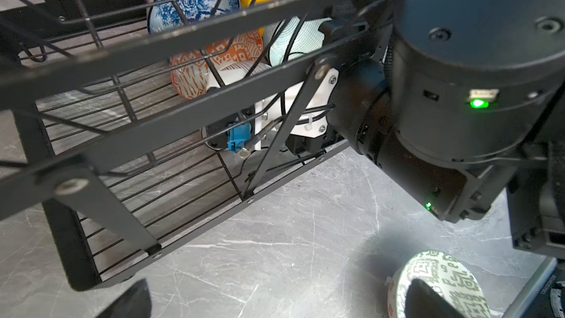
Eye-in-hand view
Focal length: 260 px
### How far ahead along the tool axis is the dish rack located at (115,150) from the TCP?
2.0 cm

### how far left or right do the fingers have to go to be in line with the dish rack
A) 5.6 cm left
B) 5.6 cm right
A

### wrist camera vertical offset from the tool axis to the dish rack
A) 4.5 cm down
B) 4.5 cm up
B

